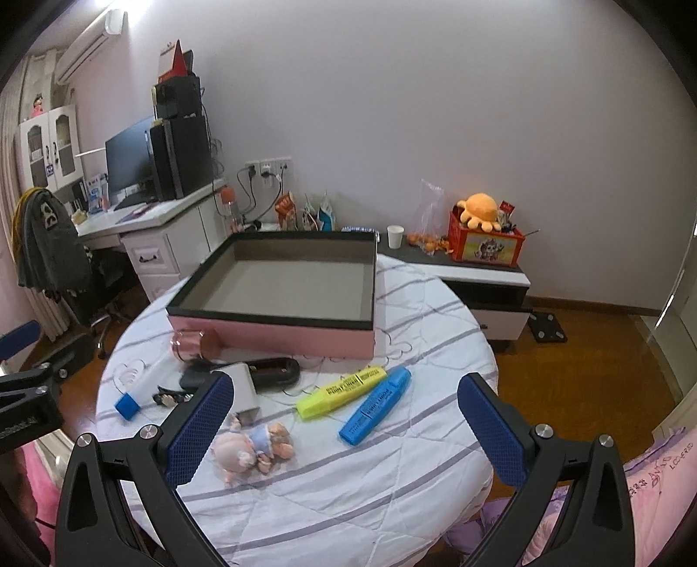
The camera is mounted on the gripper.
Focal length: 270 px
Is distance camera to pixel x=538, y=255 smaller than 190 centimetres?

yes

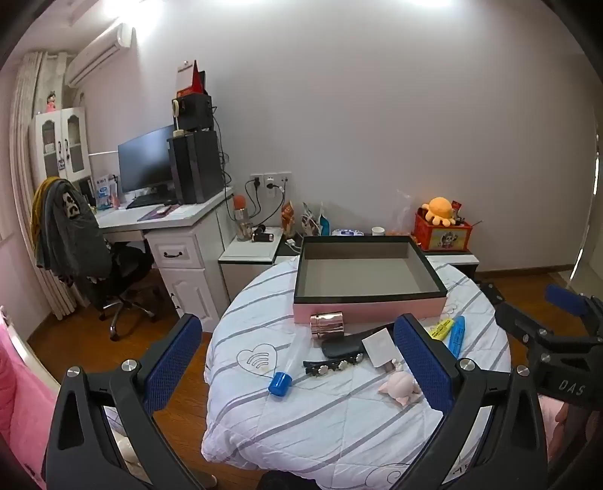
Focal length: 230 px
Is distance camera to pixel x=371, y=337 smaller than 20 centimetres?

no

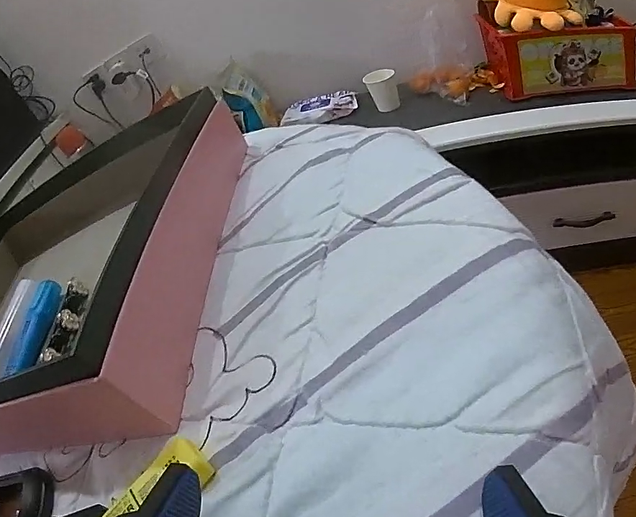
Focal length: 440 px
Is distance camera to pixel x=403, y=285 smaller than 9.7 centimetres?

no

